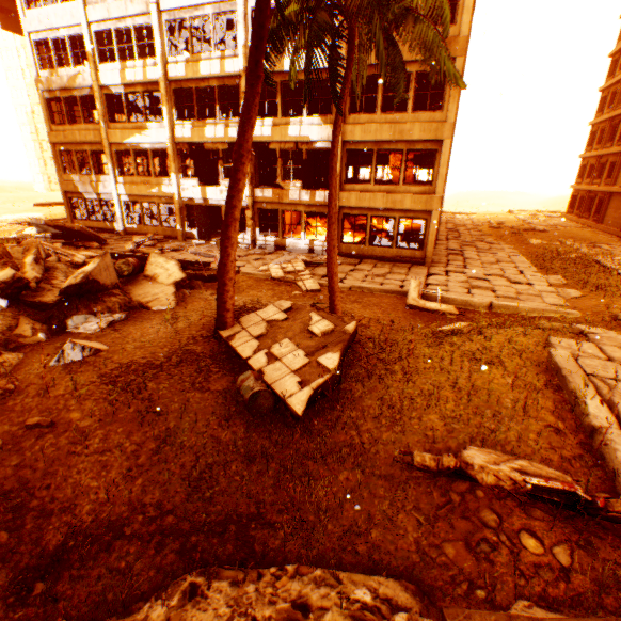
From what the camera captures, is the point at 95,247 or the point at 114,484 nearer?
the point at 114,484

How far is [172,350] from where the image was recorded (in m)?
8.08

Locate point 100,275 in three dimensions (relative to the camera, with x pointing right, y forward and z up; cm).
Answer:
(-570, 926, 93)

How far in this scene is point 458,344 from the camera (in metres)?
7.73

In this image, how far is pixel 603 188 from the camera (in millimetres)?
30367

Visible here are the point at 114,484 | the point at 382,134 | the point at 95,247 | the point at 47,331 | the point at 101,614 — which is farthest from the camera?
the point at 95,247

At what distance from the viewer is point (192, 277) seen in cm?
1275

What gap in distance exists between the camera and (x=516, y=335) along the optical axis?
27.3 ft

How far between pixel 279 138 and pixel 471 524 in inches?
714

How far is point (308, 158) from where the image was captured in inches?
1024

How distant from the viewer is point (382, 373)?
23.1 feet

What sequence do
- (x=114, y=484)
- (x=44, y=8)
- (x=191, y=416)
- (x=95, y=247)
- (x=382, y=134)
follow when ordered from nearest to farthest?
1. (x=114, y=484)
2. (x=191, y=416)
3. (x=382, y=134)
4. (x=95, y=247)
5. (x=44, y=8)

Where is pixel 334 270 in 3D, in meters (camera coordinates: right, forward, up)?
(0.62, 8.84, 1.02)

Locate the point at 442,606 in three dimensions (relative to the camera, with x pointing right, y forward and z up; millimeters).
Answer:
(947, 2433, -2131)

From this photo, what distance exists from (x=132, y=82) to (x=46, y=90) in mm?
7102

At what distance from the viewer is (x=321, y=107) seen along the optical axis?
25.6 metres

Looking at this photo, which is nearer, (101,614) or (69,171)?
(101,614)

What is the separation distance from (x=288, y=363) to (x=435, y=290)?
8445 millimetres

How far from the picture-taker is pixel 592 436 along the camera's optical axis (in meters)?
4.94

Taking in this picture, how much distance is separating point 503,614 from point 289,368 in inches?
199

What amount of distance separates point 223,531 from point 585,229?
36.9m

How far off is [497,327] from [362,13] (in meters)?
7.40

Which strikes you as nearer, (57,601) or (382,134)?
(57,601)
